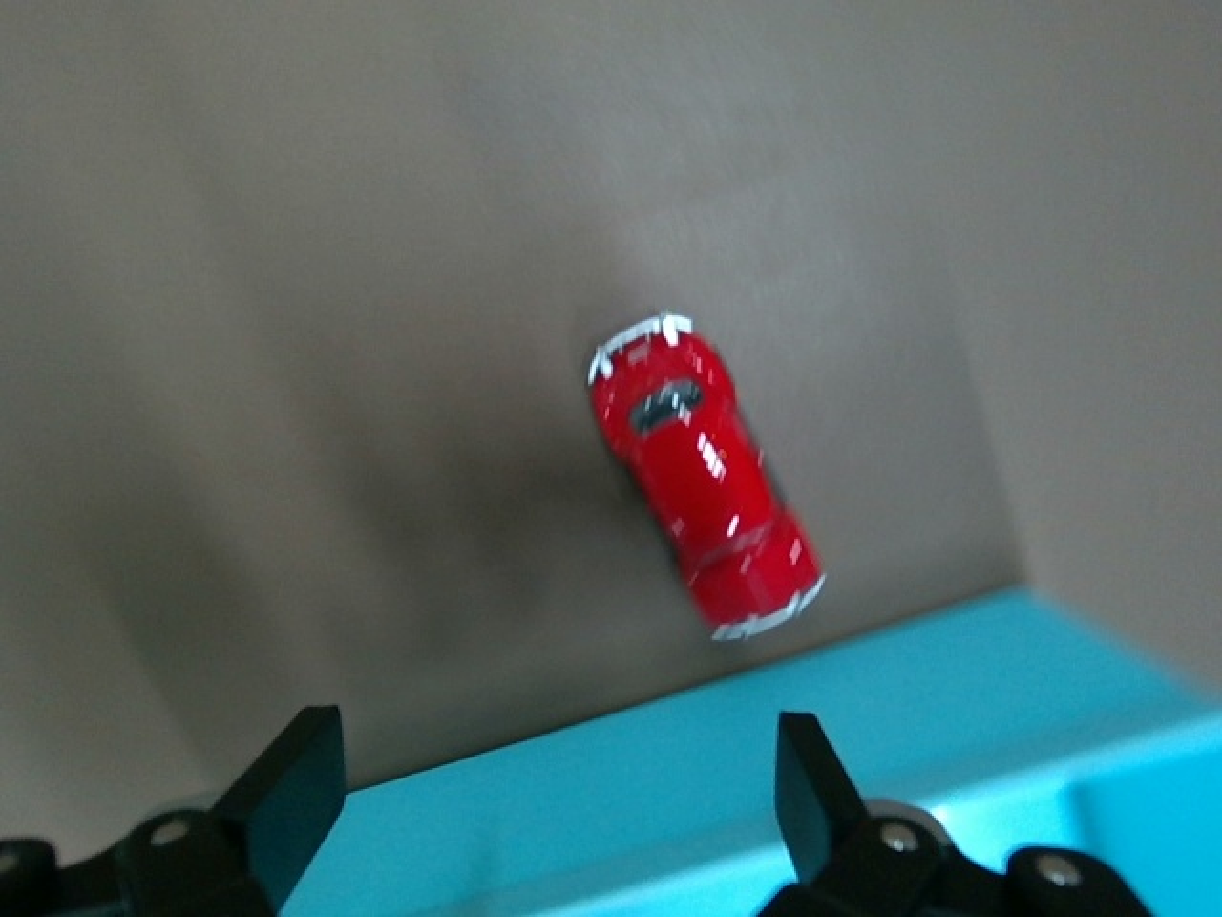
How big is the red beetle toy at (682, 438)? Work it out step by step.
Physical size ≈ 11.1 cm
Edges: (628, 329), (776, 625)
Size in the image = √((776 − 628)² + (625 − 329)²) = 331 px
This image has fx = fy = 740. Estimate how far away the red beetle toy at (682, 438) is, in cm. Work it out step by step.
Distance from the camera = focal length × physical size ÷ size in the image = 740 × 11.1 ÷ 331 = 24.8 cm
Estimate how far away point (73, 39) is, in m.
0.230
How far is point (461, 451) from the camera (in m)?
0.263
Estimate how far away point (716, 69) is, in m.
0.233
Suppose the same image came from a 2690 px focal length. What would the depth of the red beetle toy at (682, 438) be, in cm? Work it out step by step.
Distance from the camera = focal length × physical size ÷ size in the image = 2690 × 11.1 ÷ 331 = 90.2 cm
